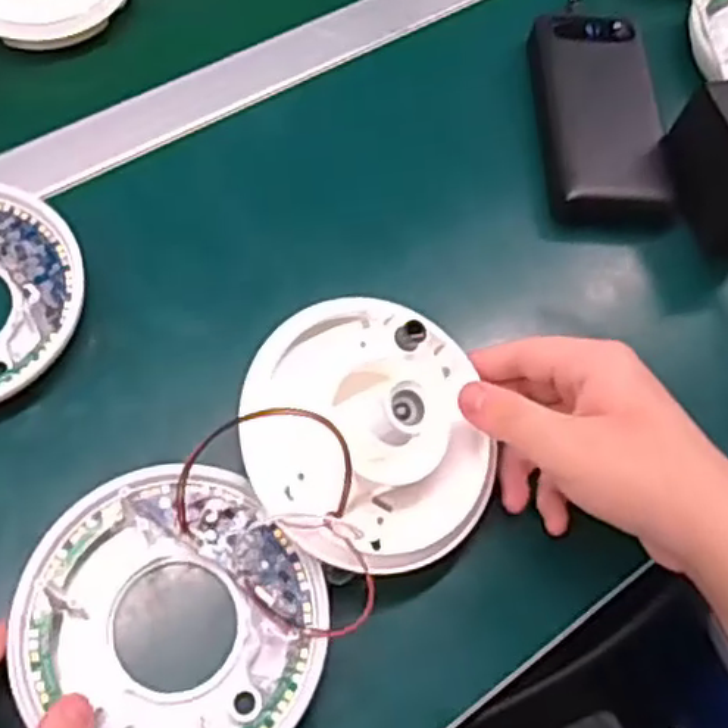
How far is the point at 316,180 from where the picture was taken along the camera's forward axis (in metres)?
0.526

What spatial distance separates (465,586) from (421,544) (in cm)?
3.6

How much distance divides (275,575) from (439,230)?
0.224 metres

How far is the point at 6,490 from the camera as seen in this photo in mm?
432

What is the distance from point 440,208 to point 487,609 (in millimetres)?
232

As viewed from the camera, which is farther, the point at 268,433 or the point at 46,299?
the point at 46,299

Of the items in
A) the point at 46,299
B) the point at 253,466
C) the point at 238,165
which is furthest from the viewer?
the point at 238,165

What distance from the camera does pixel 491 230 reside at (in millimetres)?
525

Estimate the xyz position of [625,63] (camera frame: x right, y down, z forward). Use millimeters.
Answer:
(169, -193, 557)

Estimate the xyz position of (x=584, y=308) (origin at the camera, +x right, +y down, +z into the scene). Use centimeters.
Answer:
(12.5, -3.2, 50.6)

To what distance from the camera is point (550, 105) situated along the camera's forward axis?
54.4cm

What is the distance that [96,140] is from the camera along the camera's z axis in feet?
1.650

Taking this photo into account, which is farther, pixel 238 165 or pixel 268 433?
pixel 238 165

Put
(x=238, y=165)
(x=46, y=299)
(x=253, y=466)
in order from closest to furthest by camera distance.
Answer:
1. (x=253, y=466)
2. (x=46, y=299)
3. (x=238, y=165)

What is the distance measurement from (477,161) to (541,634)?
0.278m

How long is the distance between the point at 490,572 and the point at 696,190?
10.22 inches

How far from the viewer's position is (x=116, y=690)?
1.306ft

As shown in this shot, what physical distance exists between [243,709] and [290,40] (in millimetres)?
393

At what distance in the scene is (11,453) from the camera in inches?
17.27

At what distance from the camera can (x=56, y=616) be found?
0.401m

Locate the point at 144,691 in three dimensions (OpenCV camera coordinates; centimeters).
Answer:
(-9.4, 14.0, 39.8)

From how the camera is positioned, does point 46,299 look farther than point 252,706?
Yes

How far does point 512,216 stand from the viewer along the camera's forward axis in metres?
0.530
